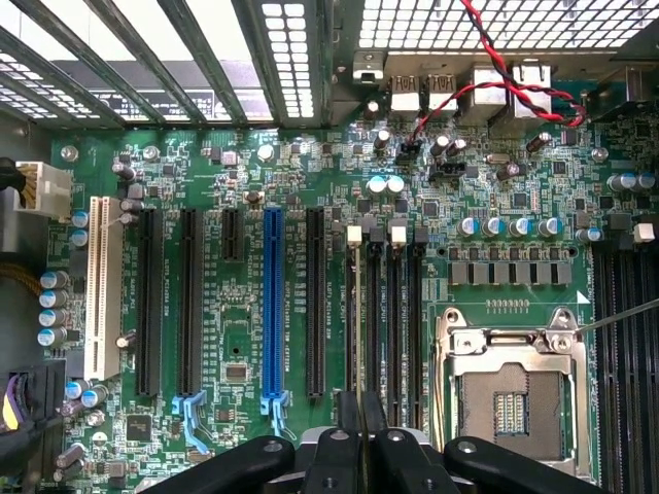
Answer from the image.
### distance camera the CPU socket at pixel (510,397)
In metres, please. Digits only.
0.198

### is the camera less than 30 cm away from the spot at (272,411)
Yes

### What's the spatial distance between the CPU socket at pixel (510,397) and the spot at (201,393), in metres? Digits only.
0.151

